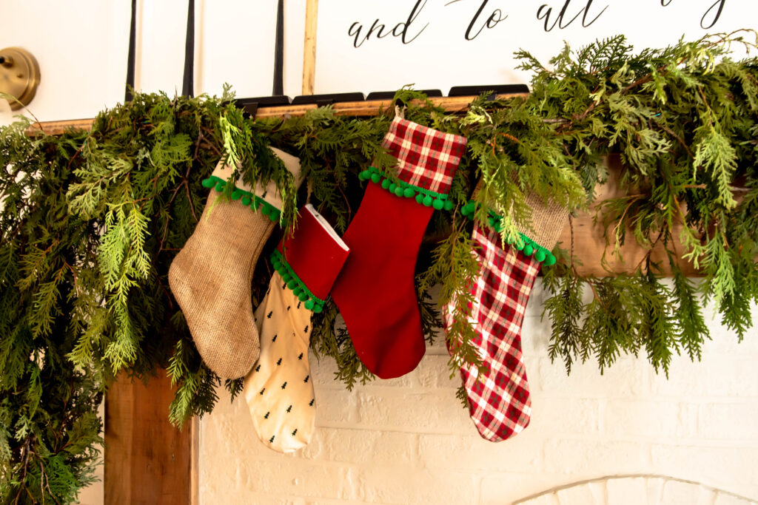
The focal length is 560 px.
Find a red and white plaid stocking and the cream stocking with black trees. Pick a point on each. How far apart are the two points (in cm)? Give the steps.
Red and white plaid stocking: pixel (504, 319), depth ~ 95.6 cm
Cream stocking with black trees: pixel (292, 334), depth ~ 103.7 cm
Gap across the image ~ 37.4 cm
Depth gap = 103.7 - 95.6 = 8.1 cm
Total distance = sqrt(gap across the image**2 + depth gap**2) = sqrt(37.4**2 + 8.1**2) = 38.3 cm
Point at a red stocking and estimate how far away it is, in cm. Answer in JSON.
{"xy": [395, 248], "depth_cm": 98.7}
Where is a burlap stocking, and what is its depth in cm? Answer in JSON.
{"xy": [225, 270], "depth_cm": 98.6}
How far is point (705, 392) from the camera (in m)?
1.137
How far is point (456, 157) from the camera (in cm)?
94.8
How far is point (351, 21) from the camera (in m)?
1.297
